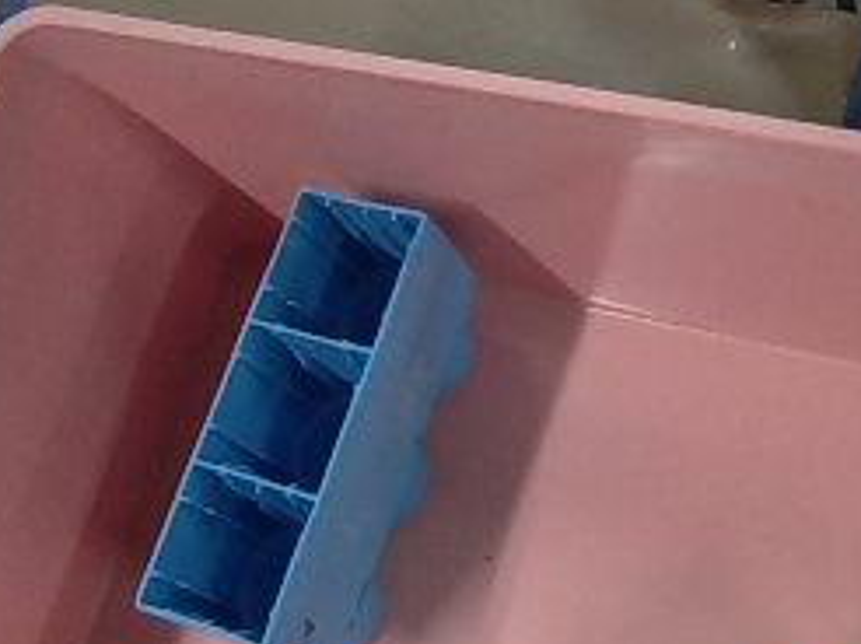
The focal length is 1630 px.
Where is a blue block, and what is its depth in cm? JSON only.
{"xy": [365, 253], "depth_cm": 36.8}
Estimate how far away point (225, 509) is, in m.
0.345
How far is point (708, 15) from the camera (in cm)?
40.4
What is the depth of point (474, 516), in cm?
37.7
